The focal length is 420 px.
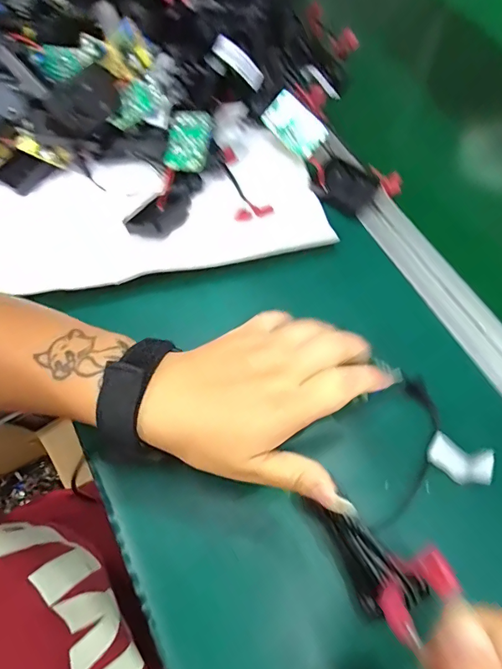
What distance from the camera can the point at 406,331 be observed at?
378 millimetres

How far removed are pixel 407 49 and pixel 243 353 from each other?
0.945 m

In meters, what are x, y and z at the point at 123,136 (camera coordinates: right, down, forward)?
(-0.123, -0.191, 0.413)

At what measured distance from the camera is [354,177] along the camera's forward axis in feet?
1.297

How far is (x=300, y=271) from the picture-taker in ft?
1.201

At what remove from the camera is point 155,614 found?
0.272m

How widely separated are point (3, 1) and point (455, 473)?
2.061 feet

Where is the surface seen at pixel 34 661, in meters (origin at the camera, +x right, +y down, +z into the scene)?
(-0.099, 0.150, 0.193)

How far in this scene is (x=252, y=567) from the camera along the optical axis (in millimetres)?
294

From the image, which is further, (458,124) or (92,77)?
(458,124)

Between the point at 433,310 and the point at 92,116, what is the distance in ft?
1.160

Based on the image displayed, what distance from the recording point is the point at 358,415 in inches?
12.47

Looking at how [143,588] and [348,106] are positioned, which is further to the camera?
[348,106]

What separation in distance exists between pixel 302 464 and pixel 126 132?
0.349 m

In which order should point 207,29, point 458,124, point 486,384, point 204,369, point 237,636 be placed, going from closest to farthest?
point 204,369
point 237,636
point 486,384
point 207,29
point 458,124

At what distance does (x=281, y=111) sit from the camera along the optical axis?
39.7 centimetres

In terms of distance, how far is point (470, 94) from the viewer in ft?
3.115

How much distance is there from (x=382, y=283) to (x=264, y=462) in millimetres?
214

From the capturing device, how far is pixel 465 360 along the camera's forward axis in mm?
364

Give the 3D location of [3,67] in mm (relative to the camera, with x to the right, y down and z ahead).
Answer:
(-234, -251, 406)

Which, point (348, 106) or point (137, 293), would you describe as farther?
point (348, 106)

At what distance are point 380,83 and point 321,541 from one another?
3.280ft

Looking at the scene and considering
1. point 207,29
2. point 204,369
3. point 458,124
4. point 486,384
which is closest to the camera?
point 204,369
